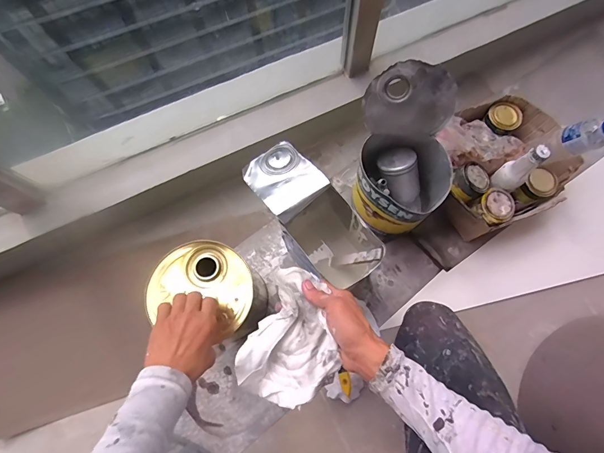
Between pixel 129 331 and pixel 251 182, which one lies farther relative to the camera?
pixel 129 331

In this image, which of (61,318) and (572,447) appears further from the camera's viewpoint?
(61,318)

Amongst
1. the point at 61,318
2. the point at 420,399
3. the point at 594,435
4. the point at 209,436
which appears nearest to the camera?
the point at 420,399

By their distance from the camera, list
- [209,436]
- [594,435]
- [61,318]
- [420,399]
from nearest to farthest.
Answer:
[420,399] < [594,435] < [209,436] < [61,318]

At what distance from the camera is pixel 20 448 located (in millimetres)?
687

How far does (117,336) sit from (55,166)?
359 millimetres

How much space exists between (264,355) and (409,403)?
184mm

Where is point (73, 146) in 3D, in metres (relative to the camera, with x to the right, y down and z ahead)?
(-0.408, -0.143, 0.683)

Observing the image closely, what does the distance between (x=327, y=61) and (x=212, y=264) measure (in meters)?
0.489

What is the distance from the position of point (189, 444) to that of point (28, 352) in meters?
0.365

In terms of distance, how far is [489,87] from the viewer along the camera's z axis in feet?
2.905

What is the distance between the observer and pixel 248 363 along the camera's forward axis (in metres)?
0.460

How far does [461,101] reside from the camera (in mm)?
951

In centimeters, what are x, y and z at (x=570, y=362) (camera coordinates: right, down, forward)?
(49.2, 24.9, 61.2)

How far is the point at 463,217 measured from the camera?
27.95 inches

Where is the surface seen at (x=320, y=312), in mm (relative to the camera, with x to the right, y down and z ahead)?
(25, 111, 460)

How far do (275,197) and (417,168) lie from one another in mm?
308

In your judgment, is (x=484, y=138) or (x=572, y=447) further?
(x=484, y=138)

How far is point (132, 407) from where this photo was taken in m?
0.382

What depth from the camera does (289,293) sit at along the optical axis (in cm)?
48.3

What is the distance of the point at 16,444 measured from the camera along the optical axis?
68.7 cm

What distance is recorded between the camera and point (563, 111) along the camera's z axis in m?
0.953

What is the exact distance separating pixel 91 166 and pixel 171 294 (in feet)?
1.024
